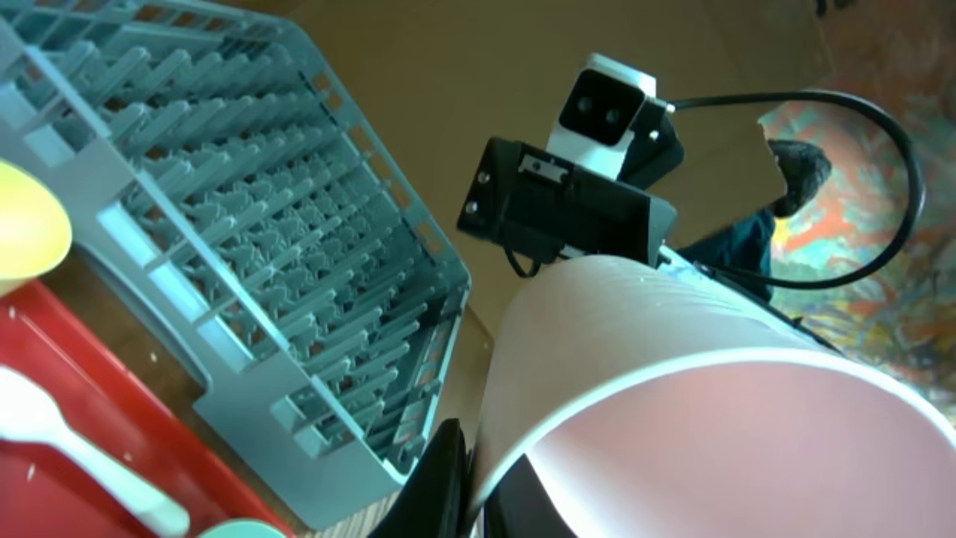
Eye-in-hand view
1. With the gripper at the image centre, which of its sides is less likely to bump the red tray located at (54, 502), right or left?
Right
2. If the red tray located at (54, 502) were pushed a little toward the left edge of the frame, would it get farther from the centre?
Yes
